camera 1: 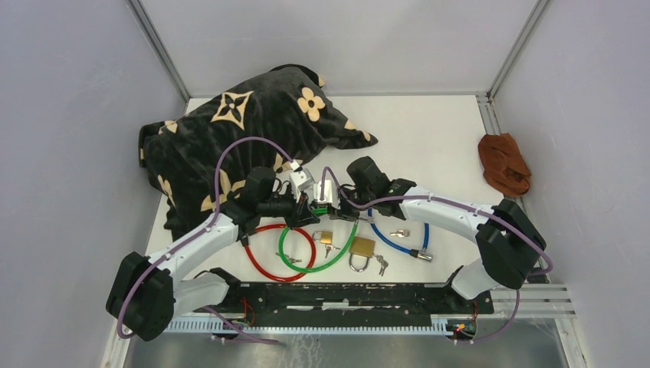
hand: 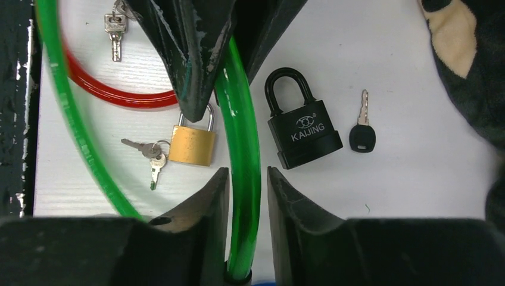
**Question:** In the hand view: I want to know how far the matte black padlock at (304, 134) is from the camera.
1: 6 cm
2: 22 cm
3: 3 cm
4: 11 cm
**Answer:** 2

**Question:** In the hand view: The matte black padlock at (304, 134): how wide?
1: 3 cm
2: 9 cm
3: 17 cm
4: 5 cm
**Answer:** 4

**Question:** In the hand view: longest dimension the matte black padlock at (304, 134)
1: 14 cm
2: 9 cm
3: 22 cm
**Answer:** 2

